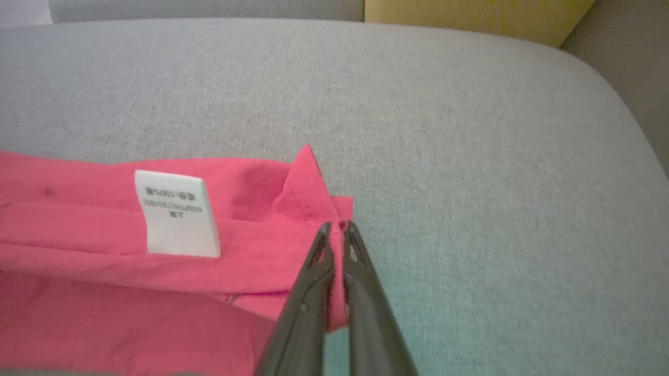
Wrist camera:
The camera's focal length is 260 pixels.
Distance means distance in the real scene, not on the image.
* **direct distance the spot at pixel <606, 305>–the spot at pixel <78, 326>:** 31.1 cm
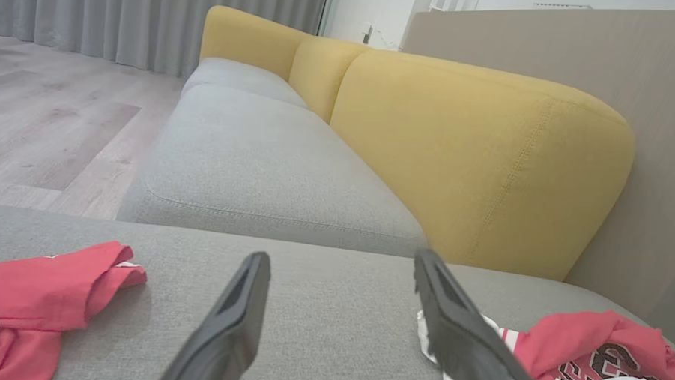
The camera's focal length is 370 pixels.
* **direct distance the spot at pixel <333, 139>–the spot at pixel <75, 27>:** 312.3 cm
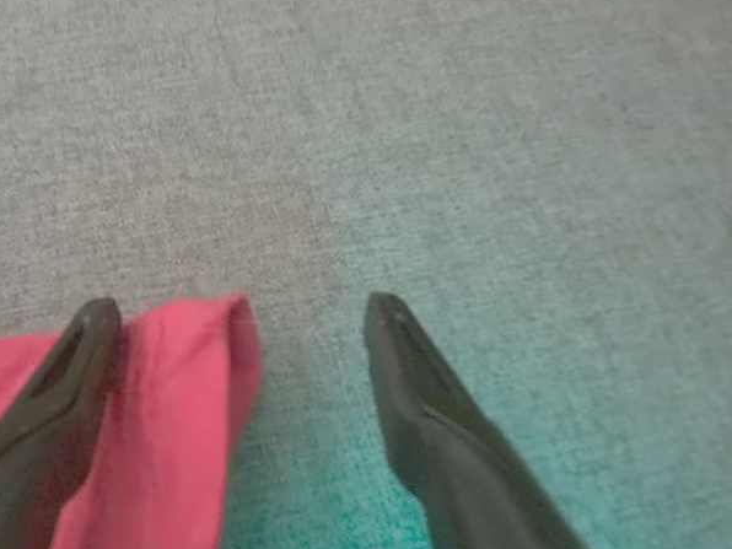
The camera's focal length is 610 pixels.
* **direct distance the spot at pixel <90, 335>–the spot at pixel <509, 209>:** 8.9 cm
